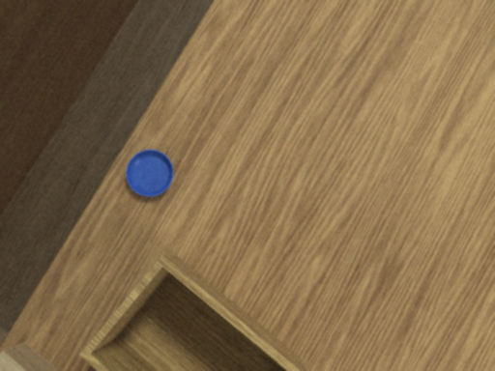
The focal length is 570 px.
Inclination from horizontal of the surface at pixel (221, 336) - 0 degrees
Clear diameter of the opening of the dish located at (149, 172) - 4.8 cm
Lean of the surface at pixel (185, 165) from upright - 90 degrees
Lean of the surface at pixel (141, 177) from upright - 90 degrees
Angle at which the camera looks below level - 83 degrees
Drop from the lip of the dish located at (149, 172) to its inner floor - 0.9 cm
